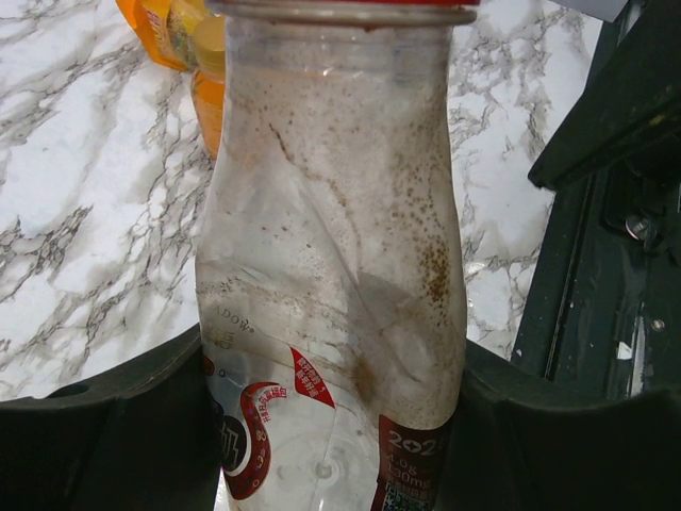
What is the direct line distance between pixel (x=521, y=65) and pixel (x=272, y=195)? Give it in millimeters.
540 millimeters
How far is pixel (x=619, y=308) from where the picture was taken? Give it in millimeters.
370 millimeters
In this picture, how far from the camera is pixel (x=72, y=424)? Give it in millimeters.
56 millimeters
